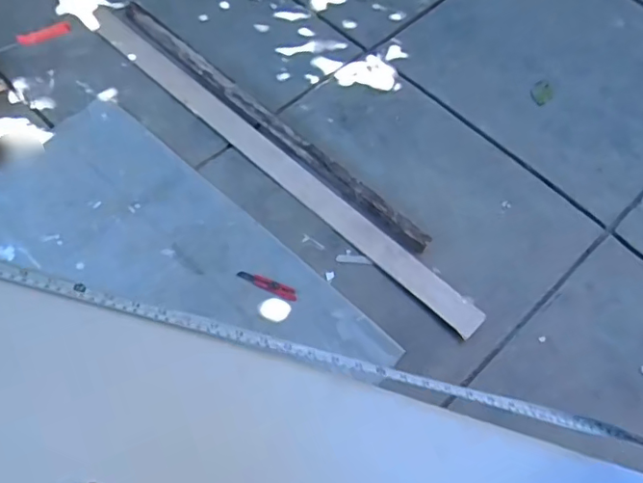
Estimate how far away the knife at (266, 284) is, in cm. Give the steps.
Edges: (237, 273), (297, 297)
Actual span parallel to the image plane ~ 17.4 cm
Span in the image = sqrt((297 - 237)**2 + (297 - 273)**2) = 65 px
Focal length ~ 550 px
Depth = focal length * actual span / span in the image = 550 * 17.4 / 65 = 147.2 cm
